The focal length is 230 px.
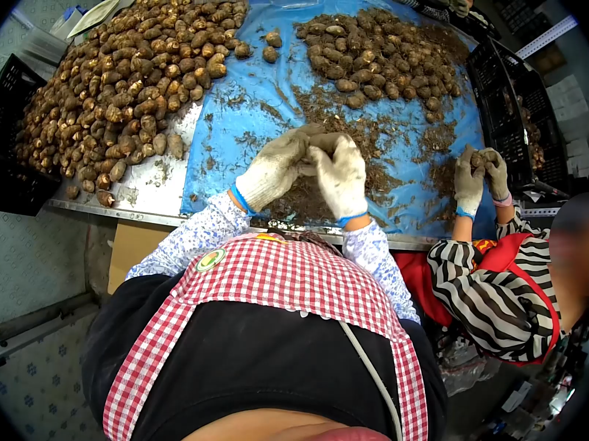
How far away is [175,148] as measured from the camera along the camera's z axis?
1.571ft

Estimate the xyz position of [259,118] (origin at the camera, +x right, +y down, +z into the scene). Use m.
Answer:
(-0.088, -0.259, 0.527)

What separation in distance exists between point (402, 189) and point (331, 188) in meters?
0.336

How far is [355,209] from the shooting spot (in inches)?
12.67

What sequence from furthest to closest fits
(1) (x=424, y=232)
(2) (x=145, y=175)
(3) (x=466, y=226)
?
(1) (x=424, y=232)
(2) (x=145, y=175)
(3) (x=466, y=226)

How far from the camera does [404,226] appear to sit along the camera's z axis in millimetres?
547

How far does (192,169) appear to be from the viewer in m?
0.510

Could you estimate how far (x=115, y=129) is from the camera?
16.75 inches

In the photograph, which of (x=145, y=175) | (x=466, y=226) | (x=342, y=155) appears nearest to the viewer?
(x=342, y=155)

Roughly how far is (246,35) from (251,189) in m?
0.563

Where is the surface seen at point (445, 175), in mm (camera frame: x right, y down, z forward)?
(446, -132, 554)

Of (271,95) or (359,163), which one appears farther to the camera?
(271,95)

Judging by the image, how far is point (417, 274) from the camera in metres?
0.583

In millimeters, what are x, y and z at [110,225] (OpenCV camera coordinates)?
(-1253, 35, 1171)

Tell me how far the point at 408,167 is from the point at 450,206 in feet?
0.621

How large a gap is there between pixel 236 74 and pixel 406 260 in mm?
745

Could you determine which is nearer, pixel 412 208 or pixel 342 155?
pixel 342 155

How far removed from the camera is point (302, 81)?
1.761ft

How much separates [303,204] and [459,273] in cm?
39.8

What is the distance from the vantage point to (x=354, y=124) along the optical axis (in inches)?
21.28

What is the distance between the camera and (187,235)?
319mm

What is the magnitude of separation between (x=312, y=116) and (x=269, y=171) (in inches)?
11.75

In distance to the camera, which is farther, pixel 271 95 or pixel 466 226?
pixel 271 95
